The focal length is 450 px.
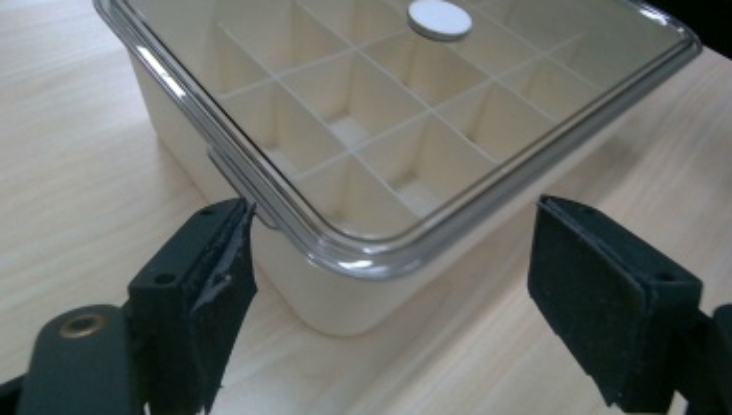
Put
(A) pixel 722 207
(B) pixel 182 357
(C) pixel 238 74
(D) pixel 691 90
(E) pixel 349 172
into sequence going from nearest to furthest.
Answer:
(B) pixel 182 357 < (E) pixel 349 172 < (C) pixel 238 74 < (A) pixel 722 207 < (D) pixel 691 90

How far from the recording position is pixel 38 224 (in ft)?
0.707

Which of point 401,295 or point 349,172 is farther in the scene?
point 349,172

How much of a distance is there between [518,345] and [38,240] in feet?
0.781

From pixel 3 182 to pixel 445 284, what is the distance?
0.773 ft

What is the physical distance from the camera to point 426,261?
0.146 meters

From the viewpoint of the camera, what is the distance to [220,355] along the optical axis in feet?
0.256

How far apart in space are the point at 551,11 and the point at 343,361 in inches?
11.68

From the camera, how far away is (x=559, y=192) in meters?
0.295

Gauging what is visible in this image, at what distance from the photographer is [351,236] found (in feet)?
0.467

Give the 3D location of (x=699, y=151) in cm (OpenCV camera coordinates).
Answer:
(25.4, -4.3, 35.1)

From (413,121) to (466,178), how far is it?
0.042 meters

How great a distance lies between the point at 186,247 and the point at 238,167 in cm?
8.3

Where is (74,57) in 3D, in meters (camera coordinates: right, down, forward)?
(-0.194, -0.100, 0.289)

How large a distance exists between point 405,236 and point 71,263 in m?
0.163

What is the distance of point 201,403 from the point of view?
0.230ft

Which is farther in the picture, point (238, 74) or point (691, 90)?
point (691, 90)

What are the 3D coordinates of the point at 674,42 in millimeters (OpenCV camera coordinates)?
(192, -103, 286)

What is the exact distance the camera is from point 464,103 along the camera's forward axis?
264 millimetres

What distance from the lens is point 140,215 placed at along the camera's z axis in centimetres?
22.9

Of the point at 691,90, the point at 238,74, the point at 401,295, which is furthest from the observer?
the point at 691,90

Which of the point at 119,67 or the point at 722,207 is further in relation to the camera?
the point at 722,207

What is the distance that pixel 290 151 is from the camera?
0.259 m
